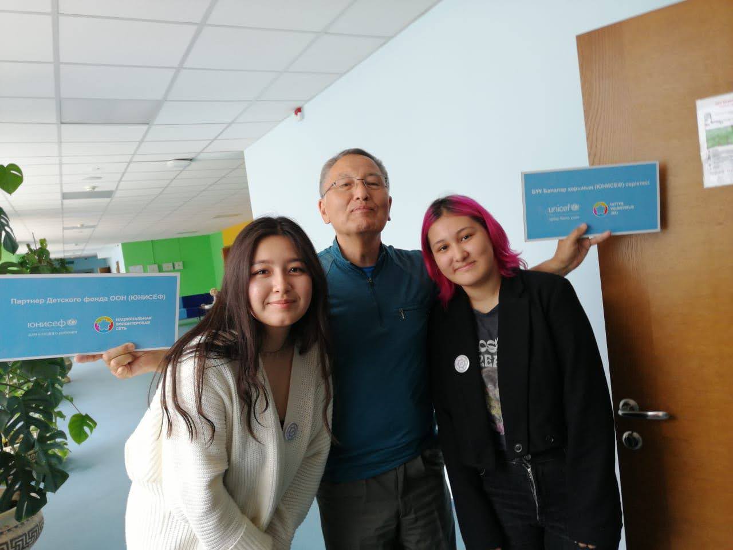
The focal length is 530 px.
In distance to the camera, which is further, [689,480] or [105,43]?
[105,43]

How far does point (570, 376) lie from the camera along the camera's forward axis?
1.32 metres

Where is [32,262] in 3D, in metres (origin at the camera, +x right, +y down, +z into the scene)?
(-2.13, -0.08, 3.37)

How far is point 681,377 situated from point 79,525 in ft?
11.9

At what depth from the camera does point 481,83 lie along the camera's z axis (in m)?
2.67

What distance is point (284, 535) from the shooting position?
1.35 meters

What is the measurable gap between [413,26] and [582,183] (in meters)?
2.01

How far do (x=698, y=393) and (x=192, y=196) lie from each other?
7964 mm

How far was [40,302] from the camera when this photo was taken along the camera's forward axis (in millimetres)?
1374

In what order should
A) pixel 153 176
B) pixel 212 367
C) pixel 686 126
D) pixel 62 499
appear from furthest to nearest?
pixel 153 176, pixel 62 499, pixel 686 126, pixel 212 367

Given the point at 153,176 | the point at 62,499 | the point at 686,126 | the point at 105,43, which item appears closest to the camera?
the point at 686,126

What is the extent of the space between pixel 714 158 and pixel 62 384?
125 inches

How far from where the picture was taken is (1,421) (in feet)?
8.57

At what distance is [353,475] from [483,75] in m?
2.03

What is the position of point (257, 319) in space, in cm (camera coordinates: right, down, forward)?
(-27, 11, 134)

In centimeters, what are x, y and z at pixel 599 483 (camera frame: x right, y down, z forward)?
(56, 50, 128)

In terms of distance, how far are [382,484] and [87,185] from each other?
6.40 metres

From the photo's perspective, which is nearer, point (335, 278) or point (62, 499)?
point (335, 278)

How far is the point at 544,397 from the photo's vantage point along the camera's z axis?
133 centimetres

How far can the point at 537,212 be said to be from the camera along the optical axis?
1.53 metres

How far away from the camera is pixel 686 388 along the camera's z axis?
4.90ft

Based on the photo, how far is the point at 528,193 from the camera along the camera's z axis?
1525mm

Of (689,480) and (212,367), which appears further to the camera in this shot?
(689,480)
